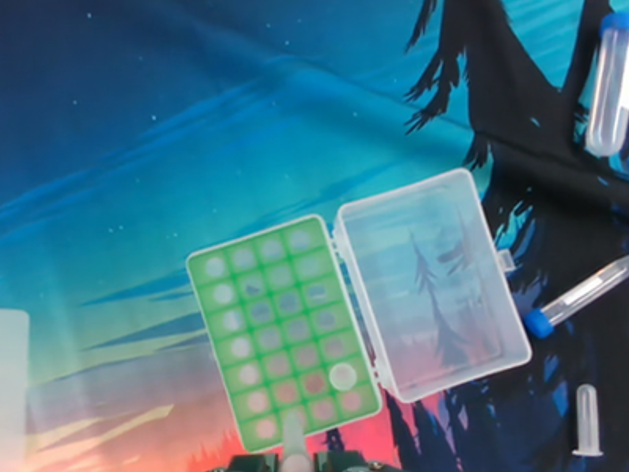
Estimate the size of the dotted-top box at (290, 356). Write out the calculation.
True size ≈ 12.1 cm
Opposite edges: (253, 236), (314, 431)
Size in the image = √((314 - 253)² + (431 - 236)²) = 204 px
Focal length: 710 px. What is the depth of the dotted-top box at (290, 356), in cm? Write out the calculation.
Depth = focal length × true size / size in the image = 710 × 12.1 / 204 = 42.1 cm
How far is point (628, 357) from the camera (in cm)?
54.6
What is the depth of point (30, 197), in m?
0.562
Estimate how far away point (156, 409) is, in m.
0.554
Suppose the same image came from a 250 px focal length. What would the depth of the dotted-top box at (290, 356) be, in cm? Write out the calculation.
Depth = focal length × true size / size in the image = 250 × 12.1 / 204 = 14.8 cm
